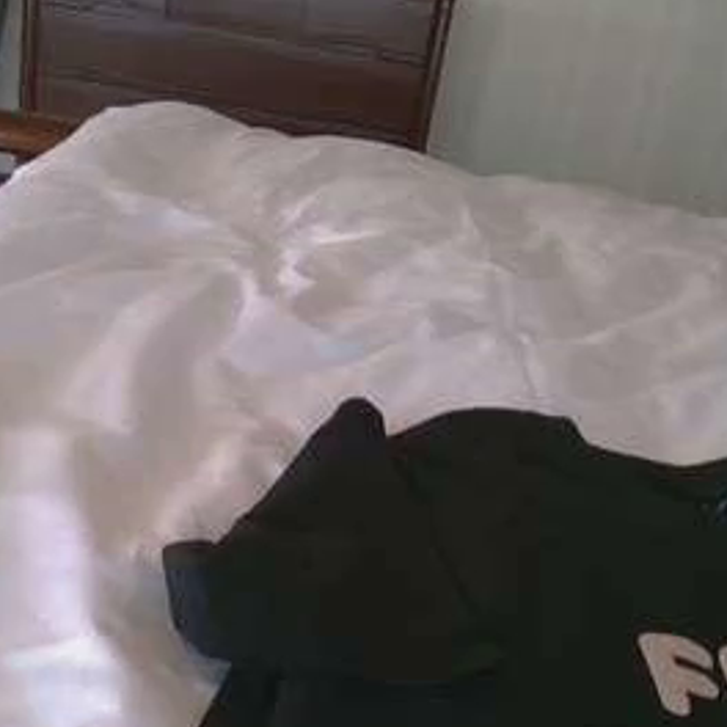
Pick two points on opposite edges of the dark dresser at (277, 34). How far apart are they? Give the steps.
Real size ≈ 112.3 cm
Edge pixels: (25, 12), (442, 50)
Size in the image = √((442 - 25)² + (50 - 12)²) = 419 px
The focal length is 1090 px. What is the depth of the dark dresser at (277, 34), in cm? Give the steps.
Distance from the camera = focal length × real size / size in the image = 1090 × 112.3 / 419 = 292.1 cm
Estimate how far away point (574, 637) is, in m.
0.452
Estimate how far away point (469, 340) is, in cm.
77.4
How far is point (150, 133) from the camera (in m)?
1.367
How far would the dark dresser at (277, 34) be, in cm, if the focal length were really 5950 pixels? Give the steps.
Distance from the camera = focal length × real size / size in the image = 5950 × 112.3 / 419 = 1594.7 cm
